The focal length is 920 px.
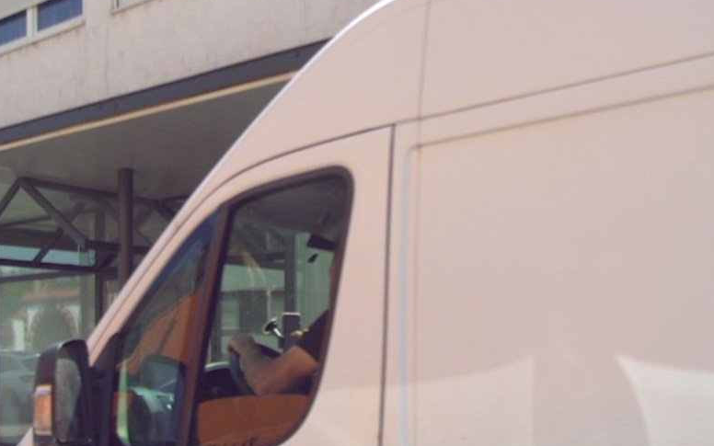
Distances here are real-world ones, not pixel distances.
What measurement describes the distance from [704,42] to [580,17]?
0.83ft

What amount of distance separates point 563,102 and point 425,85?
1.05 feet

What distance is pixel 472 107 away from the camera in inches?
82.3

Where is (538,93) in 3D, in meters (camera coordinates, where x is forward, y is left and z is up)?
(2.01, -0.36, 0.25)

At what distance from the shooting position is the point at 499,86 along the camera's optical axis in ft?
6.78

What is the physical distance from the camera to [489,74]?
2.09m

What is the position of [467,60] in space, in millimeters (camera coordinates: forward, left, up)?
(2131, -230, 338)

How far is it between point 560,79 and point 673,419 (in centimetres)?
70

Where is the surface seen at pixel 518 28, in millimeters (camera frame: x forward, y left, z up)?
(2070, -325, 387)

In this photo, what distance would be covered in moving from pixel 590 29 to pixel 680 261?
1.68 feet

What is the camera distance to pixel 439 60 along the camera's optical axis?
2.17m

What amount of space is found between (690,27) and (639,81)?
0.12 metres

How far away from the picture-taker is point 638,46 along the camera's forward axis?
194 centimetres

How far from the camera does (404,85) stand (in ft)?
7.27

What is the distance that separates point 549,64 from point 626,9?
168mm

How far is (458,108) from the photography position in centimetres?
205

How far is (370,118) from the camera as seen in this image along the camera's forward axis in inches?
87.1

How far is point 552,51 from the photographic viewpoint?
2.02 meters
